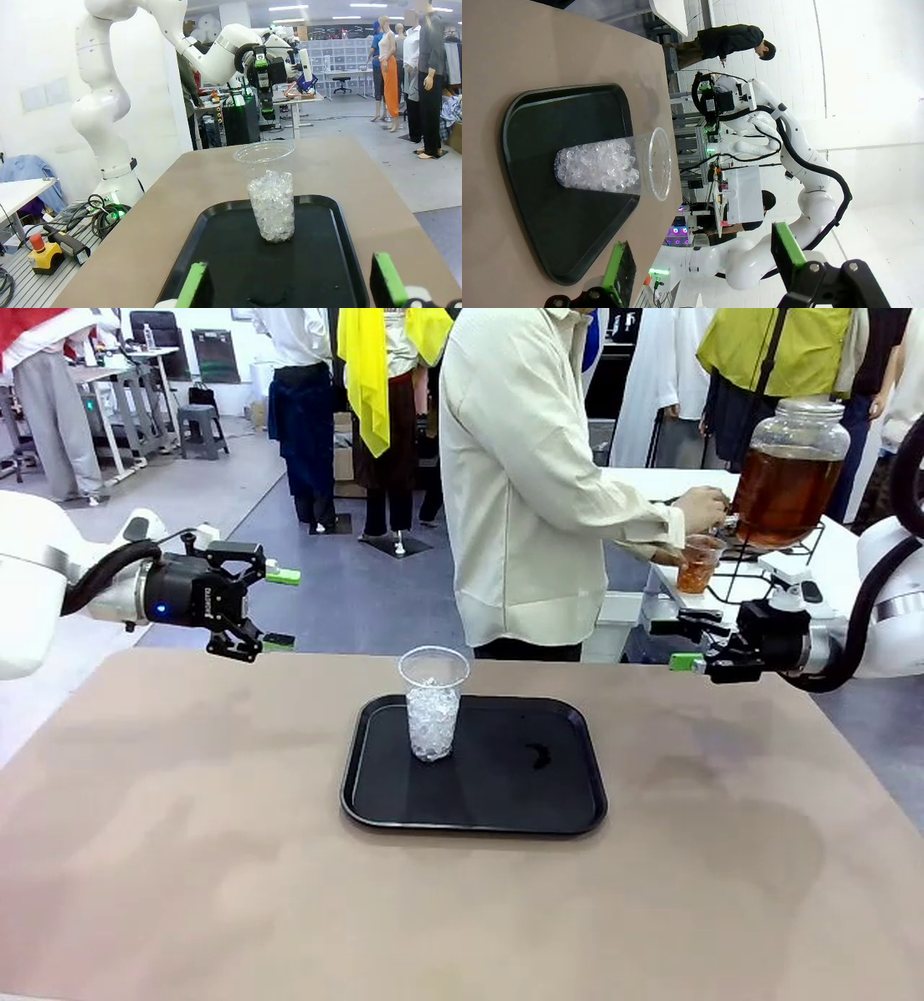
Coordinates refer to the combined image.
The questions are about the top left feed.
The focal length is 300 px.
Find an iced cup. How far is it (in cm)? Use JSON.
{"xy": [270, 190], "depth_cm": 43.0}
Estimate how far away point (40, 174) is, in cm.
192.1
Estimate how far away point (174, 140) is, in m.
1.853
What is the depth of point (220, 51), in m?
0.731
